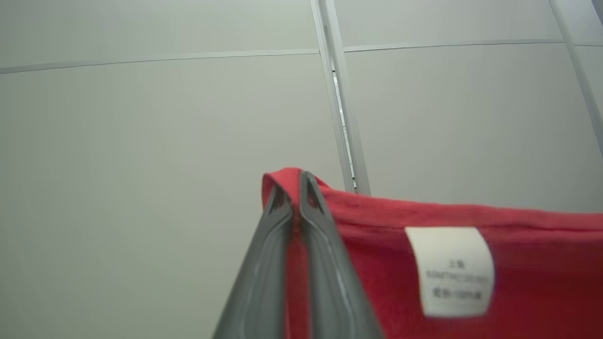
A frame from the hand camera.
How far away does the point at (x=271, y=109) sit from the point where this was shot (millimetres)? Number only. 697
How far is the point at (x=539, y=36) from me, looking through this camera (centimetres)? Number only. 94
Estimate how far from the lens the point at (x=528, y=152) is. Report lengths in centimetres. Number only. 82
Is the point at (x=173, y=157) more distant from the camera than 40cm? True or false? True
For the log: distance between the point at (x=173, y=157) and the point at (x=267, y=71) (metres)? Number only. 0.37
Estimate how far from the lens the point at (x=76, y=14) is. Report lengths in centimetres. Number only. 64
